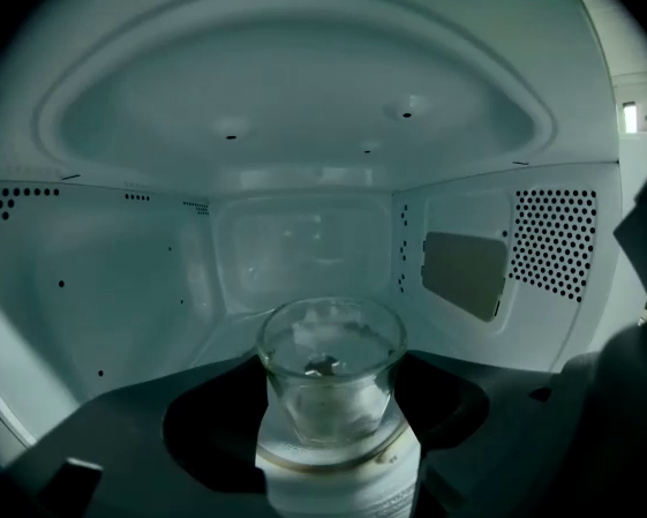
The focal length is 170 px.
### Distance of point (192, 224) relative to point (313, 260)? Measure in millimeters. Number only.
190

### Report the point-to-point distance between point (315, 148) and point (434, 126). Measure in millimeters. Number only.
103

### Between point (313, 260) and point (353, 186), which is further from where the shot was taken?
point (313, 260)

### Now determine: point (315, 148) or point (380, 216), which is farther from the camera?
point (380, 216)

